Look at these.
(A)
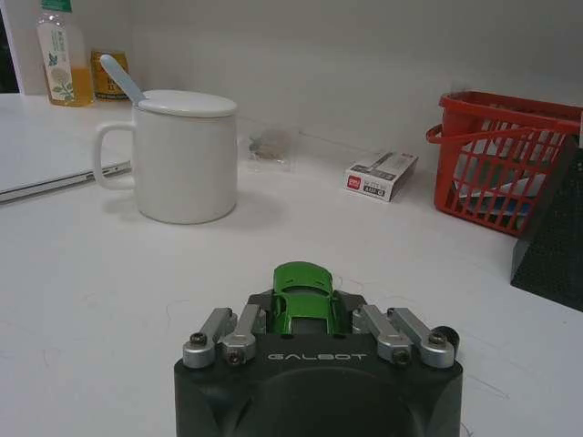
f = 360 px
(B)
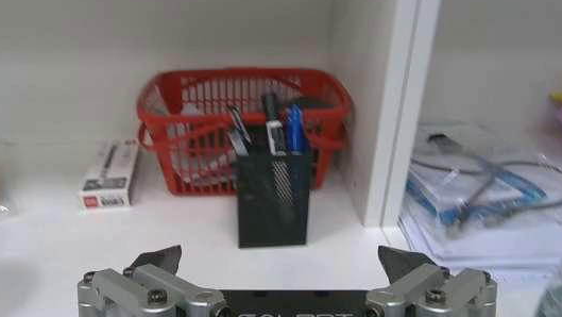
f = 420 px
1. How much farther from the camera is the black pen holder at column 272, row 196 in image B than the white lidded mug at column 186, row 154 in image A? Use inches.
5.0
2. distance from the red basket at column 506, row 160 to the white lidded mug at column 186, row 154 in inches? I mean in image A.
11.1
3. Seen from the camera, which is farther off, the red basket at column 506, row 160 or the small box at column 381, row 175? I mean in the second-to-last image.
small box
